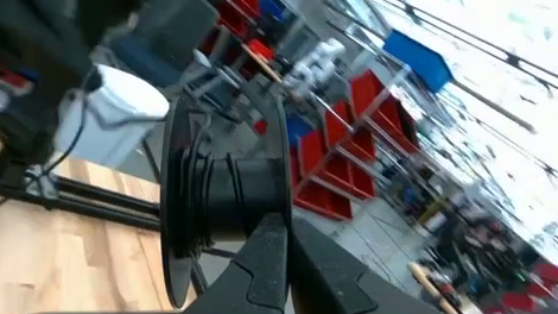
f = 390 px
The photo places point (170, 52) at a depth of 294 centimetres.
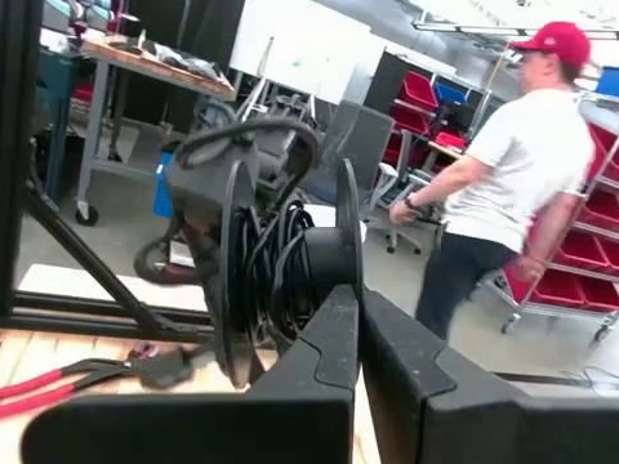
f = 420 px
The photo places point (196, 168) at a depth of 29 centimetres.
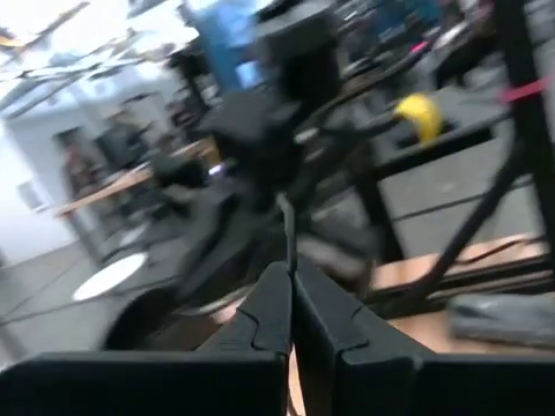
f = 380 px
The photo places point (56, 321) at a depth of 333 centimetres.
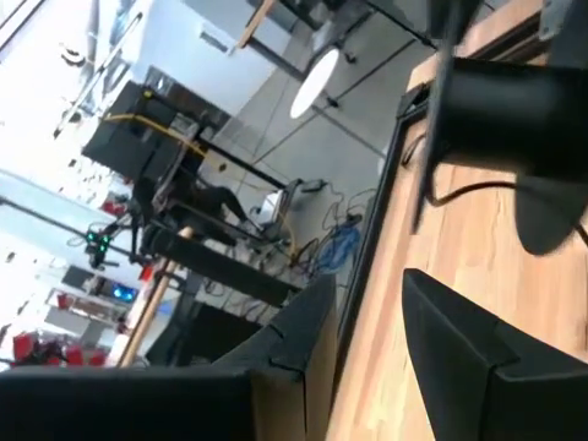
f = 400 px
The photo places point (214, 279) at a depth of 196 centimetres.
